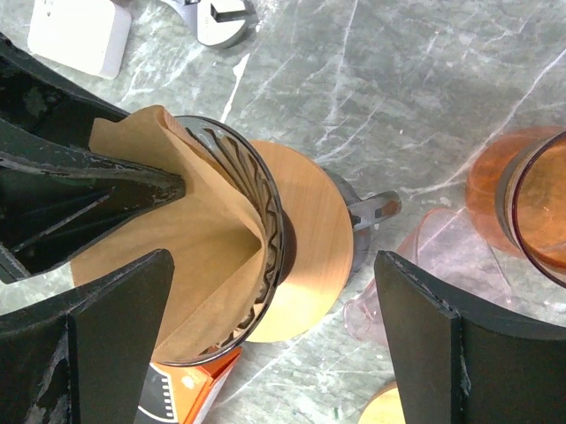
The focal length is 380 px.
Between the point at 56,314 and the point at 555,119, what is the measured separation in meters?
0.303

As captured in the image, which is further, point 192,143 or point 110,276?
point 192,143

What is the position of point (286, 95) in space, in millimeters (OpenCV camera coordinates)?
(3, -98, 322)

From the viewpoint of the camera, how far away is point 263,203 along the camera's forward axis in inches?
6.19

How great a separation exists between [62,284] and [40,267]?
320mm

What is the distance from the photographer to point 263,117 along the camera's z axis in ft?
1.087

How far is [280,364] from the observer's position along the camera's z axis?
0.347 m

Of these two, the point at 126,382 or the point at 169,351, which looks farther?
the point at 169,351

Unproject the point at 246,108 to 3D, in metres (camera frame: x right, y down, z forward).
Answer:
(-0.032, -0.091, 0.336)

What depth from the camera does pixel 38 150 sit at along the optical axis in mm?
134

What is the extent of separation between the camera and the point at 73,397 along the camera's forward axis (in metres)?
0.083

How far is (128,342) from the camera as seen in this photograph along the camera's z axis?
0.110m

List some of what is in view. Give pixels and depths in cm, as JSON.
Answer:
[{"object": "wooden collar", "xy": [313, 238], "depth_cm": 21.3}]

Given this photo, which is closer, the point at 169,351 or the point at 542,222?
the point at 169,351

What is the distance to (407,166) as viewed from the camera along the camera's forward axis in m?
0.293

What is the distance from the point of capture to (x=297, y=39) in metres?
0.315

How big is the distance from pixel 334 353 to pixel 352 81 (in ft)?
0.742

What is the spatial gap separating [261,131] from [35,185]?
0.209 metres
